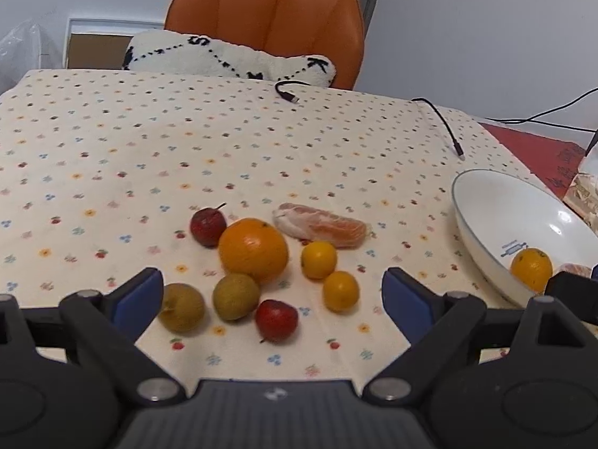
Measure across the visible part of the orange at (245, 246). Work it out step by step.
Actual size ≈ 4.2 cm
Endpoints: (220, 237), (287, 262)
Apparent size = sqrt((287 - 220)^2 + (262 - 237)^2) = 72 px
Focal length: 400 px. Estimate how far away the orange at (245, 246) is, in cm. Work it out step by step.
Depth = focal length * actual size / apparent size = 400 * 4.2 / 72 = 23.3 cm
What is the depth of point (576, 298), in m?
0.138
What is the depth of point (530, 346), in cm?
6.5
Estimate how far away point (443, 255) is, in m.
0.306
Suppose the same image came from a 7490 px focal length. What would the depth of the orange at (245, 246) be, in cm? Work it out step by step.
Depth = focal length * actual size / apparent size = 7490 * 4.2 / 72 = 436.9 cm
